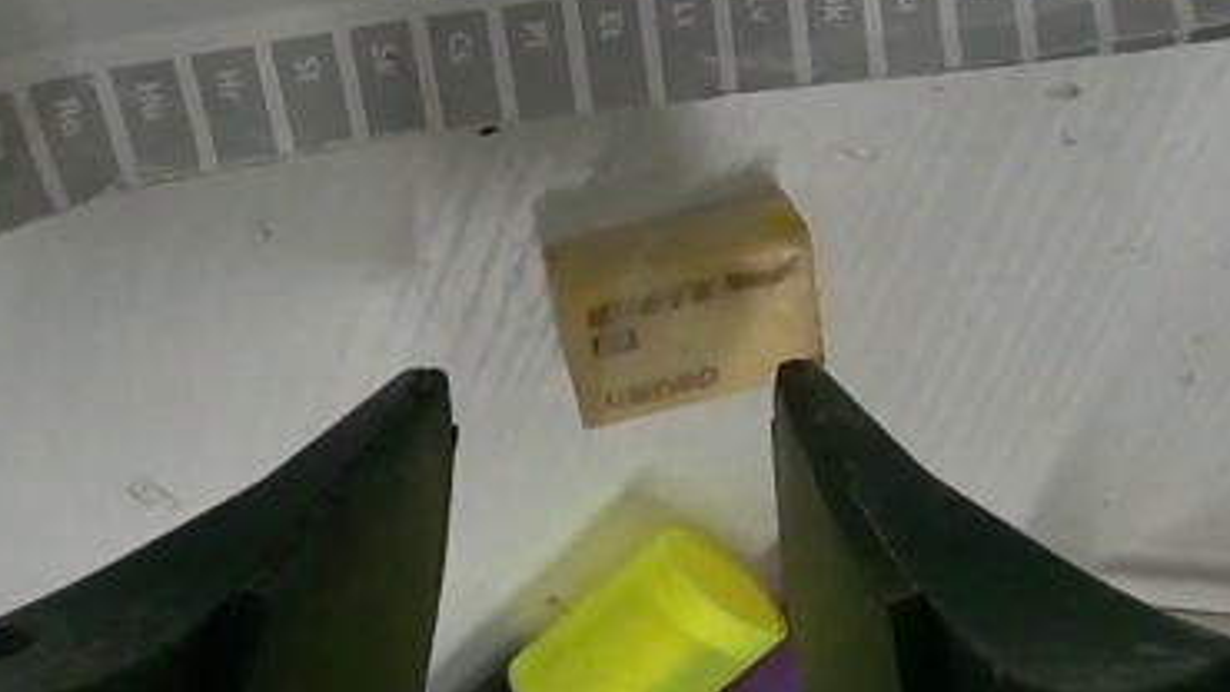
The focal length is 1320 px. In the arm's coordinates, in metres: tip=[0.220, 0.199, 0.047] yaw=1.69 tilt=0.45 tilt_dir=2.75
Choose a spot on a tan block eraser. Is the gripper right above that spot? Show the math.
Tan block eraser: at (683, 304)
Spot straight below the gripper: (589, 333)
Error right in the picture ≈ 0.012 m
Error up in the picture ≈ 0.003 m
Picture right, in the arm's axes = (cos(yaw), sin(yaw)) = (cos(1.69), sin(1.69)) = (-0.119, 0.993)
Picture up, in the arm's axes = (-sin(yaw), cos(yaw)) = (-0.993, -0.119)
Move = error right * picture right + error up * picture up = 0.012 * (-0.119, 0.993) + 0.003 * (-0.993, -0.119) = (-0.004, 0.012) m
Goal = tip + move = (0.220, 0.199) + (-0.004, 0.012) = (0.216, 0.211) m
Distance to move = sqrt((-0.004)^2 + 0.012^2) = 0.013 m
Lined up (within 0.02 m)? 0.013 < 0.02, so yes
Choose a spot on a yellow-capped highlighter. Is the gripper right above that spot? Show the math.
Yellow-capped highlighter: at (646, 643)
Spot straight below the gripper: (589, 333)
Error right in the picture ≈ 0.006 m
Error up in the picture ≈ -0.051 m
Picture right, in the arm's axes = (cos(yaw), sin(yaw)) = (cos(1.69), sin(1.69)) = (-0.119, 0.993)
Picture up, in the arm's axes = (-sin(yaw), cos(yaw)) = (-0.993, -0.119)
Move = error right * picture right + error up * picture up = 0.006 * (-0.119, 0.993) + (-0.051) * (-0.993, -0.119) = (0.050, 0.012) m
Goal = tip + move = (0.220, 0.199) + (0.050, 0.012) = (0.270, 0.211) m
Distance to move = sqrt(0.050^2 + 0.012^2) = 0.051 m
Lined up (within 0.02 m)? 0.051 >= 0.02, so no
